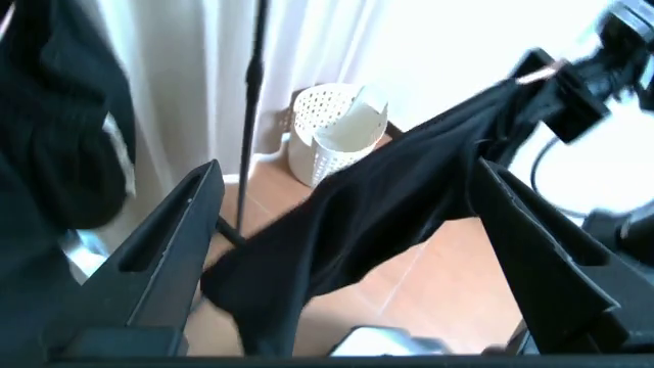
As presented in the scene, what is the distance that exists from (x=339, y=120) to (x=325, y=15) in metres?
0.546

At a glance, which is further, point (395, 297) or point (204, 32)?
point (395, 297)

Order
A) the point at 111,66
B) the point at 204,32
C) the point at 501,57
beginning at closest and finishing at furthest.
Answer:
the point at 111,66 < the point at 204,32 < the point at 501,57

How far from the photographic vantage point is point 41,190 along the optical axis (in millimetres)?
316

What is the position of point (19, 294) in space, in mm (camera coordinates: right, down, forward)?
(-346, 125, 372)

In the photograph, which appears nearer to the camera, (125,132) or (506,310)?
(125,132)

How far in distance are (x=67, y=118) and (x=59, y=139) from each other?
0.072 ft

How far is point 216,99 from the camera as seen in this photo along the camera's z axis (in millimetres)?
905

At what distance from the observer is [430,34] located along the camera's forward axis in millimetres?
1347

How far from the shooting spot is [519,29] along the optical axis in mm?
1146

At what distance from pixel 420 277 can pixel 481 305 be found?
0.275 meters

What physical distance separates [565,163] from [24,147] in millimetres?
1644

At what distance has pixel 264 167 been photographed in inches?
57.49

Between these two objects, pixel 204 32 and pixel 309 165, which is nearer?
pixel 204 32

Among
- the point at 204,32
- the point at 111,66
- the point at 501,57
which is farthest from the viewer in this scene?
the point at 501,57

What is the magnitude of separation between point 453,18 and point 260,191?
1.018 m

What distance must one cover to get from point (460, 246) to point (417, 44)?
906mm

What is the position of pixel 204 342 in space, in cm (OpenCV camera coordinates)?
(-37.9, 50.2, 104.0)

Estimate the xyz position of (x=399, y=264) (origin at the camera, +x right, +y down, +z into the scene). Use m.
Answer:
(0.306, 0.329, 1.366)

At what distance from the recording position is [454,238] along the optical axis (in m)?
1.496

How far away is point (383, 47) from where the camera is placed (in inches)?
59.98

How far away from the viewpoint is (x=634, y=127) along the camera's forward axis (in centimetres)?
114.0

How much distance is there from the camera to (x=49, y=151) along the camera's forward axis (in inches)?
12.12
